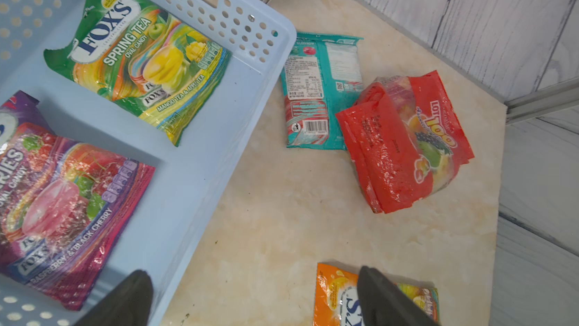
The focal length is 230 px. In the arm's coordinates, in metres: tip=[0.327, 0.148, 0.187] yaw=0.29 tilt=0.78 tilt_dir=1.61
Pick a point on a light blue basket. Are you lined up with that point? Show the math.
Light blue basket: at (8, 9)
Going straight down, the gripper lands at: (219, 236)
Offset right in the picture: about -0.204 m
Offset up in the picture: about 0.186 m
Picture right, in the arm's axes = (cos(yaw), sin(yaw)) = (cos(0.29), sin(0.29)) = (0.958, 0.286)
Picture up, in the arm's axes = (-sin(yaw), cos(yaw)) = (-0.286, 0.958)
Move = offset right * picture right + offset up * picture up = -0.204 * (0.958, 0.286) + 0.186 * (-0.286, 0.958) = (-0.249, 0.120) m
New position = tip + move = (0.327, 0.148) + (-0.249, 0.120) = (0.078, 0.268) m
Distance to move = sqrt((-0.249)^2 + 0.120^2) = 0.276 m
Lined up (within 0.02 m)? 0.276 >= 0.02, so no
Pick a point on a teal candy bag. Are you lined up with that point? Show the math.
Teal candy bag: at (321, 77)
Going straight down, the gripper lands at: (219, 236)
Offset right in the picture: about 0.124 m
Offset up in the picture: about 0.186 m
Picture right, in the arm's axes = (cos(yaw), sin(yaw)) = (cos(0.29), sin(0.29)) = (0.958, 0.286)
Picture up, in the arm's axes = (-sin(yaw), cos(yaw)) = (-0.286, 0.958)
Move = offset right * picture right + offset up * picture up = 0.124 * (0.958, 0.286) + 0.186 * (-0.286, 0.958) = (0.066, 0.214) m
New position = tip + move = (0.327, 0.148) + (0.066, 0.214) = (0.393, 0.362) m
Distance to move = sqrt(0.066^2 + 0.214^2) = 0.224 m
Lined up (within 0.02 m)? 0.224 >= 0.02, so no
